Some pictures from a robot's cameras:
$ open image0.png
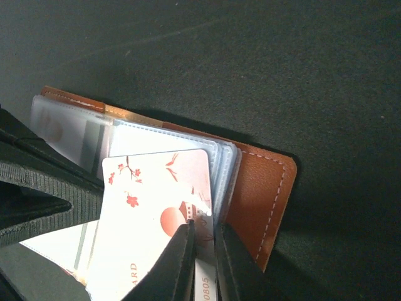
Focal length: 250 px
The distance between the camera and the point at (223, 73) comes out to 0.102 m.
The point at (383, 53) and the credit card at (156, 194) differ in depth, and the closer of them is the point at (383, 53).
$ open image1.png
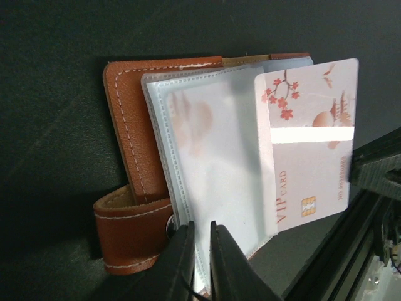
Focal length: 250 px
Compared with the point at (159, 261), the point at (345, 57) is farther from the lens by 0.178 m.
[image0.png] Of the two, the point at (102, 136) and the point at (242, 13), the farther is the point at (102, 136).
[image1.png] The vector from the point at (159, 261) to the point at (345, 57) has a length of 0.265 m.
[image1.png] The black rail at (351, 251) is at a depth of 0.248 m.
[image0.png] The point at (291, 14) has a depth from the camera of 0.089 m.
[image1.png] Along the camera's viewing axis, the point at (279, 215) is 0.130 m out.
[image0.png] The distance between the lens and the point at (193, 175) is 0.093 m.
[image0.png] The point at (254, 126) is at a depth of 0.095 m.
